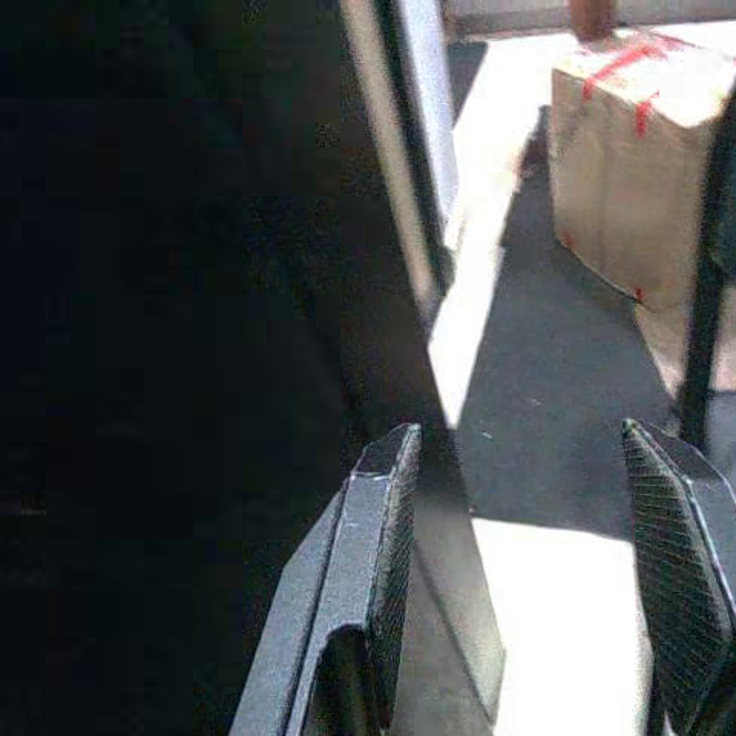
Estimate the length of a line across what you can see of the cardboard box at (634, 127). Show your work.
Real size ≈ 37.5 cm
Edges: (600, 274), (656, 35)
Size in the image = √((656 - 600)² + (274 - 35)²) = 245 px
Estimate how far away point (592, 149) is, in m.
0.95
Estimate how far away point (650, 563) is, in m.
0.09
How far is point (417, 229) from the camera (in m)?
1.01
